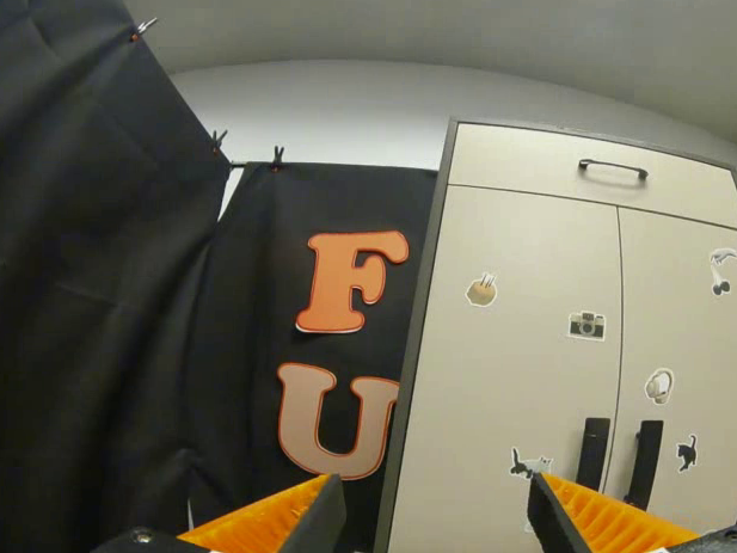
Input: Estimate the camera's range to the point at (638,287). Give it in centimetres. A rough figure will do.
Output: I'd say 43 centimetres.
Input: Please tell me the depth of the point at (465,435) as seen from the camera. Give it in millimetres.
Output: I'd estimate 396 millimetres.
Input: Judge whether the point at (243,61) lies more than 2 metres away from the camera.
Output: yes
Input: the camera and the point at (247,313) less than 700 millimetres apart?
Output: no
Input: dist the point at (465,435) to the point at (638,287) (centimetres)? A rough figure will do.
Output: Around 33 centimetres.
